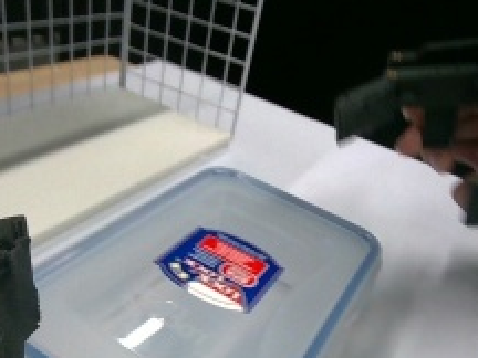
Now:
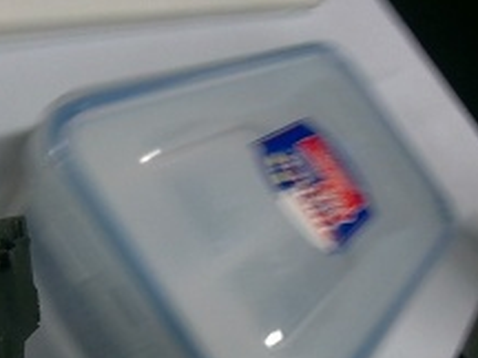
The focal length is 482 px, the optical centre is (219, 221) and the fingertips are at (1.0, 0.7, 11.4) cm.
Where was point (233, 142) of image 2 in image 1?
[142, 264]
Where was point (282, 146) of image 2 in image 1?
[185, 252]
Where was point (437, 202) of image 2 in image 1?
[356, 233]
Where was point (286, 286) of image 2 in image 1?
[210, 348]
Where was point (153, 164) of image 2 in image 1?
[77, 307]
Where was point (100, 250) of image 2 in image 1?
out of view
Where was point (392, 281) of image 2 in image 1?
[321, 309]
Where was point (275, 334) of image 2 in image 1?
out of view
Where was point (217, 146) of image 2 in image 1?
[129, 273]
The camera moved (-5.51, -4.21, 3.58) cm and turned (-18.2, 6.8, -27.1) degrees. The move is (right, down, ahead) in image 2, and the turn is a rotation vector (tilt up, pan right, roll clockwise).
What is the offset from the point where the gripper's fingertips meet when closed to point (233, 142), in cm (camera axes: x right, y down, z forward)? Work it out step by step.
In image 1: (142, 264)
Lens distortion: small
Without the rotation = (142, 264) rotated by (18.2, -6.8, 27.1) degrees = (105, 56)
Disparity in x = 105 − 233 = -128 px
Pixels from centre = 105 − 219 = -114 px
Depth = (focal length × move right − pixels from centre × move ahead) ÷ disparity = (482 × (-5.51) − (-114) × 3.58) ÷ (-128) = (-2655.82 − (-408.12)) ÷ (-128) = -2247.7 ÷ (-128) = 17.6 cm
Right of the camera = (x − centre x) × depth ÷ focal length = (233 − 219) × 17.6 ÷ 482 = 0.5 cm
Down from the camera = (y − centre y) × depth ÷ focal length = (142 − 221) × 17.6 ÷ 482 = -2.9 cm
From the fingertips = (right, down, depth) − fingertips = (0.5, -2.9, 17.6) − (1.0, 0.7, 11.4) = (-0.5, -3.6, 6.2) cm
Between the fingers? no
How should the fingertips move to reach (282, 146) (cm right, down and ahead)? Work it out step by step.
In image 1: (185, 252)
Lens distortion: small
Without the rotation = (185, 252) rotated by (18.2, -6.8, 27.1) degrees = (152, 67)
Disparity in x = 152 − 282 = -130 px
Pixels from centre = 152 − 219 = -67 px
Depth = (focal length × move right − pixels from centre × move ahead) ÷ disparity = (482 × (-5.51) − (-67) × 3.58) ÷ (-130) = (-2655.82 − (-239.86)) ÷ (-130) = -2415.96 ÷ (-130) = 18.6 cm
Right of the camera = (x − centre x) × depth ÷ focal length = (282 − 219) × 18.6 ÷ 482 = 2.4 cm
Down from the camera = (y − centre y) × depth ÷ focal length = (146 − 221) × 18.6 ÷ 482 = -2.9 cm
From the fingertips = (right, down, depth) − fingertips = (2.4, -2.9, 18.6) − (1.0, 0.7, 11.4) = (1.4, -3.6, 7.2) cm
Between the fingers? no
